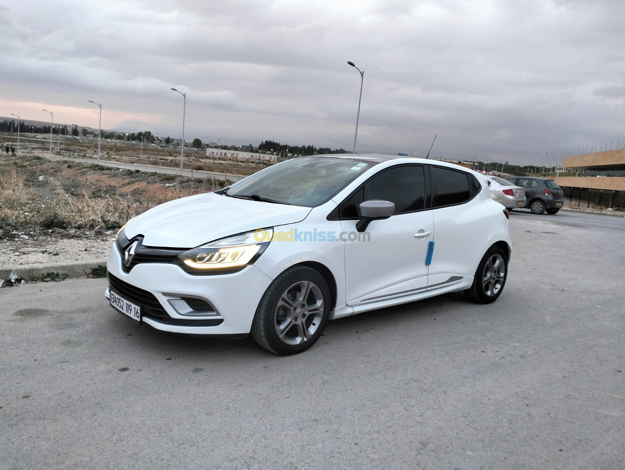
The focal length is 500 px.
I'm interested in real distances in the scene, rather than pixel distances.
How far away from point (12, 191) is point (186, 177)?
17414 mm

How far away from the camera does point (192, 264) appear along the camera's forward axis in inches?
144

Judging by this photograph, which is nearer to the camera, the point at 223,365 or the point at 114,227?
the point at 223,365

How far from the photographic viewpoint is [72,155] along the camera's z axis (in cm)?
7550

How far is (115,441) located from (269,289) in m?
1.48

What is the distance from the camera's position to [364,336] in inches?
186

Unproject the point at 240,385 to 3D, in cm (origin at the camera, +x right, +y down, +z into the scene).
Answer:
(-51, 107, 357)

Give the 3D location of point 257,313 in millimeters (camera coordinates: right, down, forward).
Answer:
(-420, 598, 3822)

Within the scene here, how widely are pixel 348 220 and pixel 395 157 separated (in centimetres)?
130

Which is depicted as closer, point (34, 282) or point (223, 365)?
point (223, 365)

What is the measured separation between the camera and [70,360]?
379 cm

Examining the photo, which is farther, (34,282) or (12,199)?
(12,199)

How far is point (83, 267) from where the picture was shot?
20.5 ft

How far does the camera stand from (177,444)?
280 cm

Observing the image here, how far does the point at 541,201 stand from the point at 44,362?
22.1m

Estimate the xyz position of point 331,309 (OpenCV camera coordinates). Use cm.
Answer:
(16, 64, 436)

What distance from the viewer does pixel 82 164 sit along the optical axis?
141 ft

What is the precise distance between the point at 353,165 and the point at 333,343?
1713 millimetres

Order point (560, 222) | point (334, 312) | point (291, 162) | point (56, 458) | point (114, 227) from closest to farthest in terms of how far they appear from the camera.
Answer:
point (56, 458), point (334, 312), point (291, 162), point (114, 227), point (560, 222)

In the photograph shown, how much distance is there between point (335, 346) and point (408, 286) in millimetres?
1011

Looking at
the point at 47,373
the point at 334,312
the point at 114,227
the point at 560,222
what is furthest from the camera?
the point at 560,222

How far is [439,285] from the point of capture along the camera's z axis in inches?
210

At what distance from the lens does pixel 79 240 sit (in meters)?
7.62
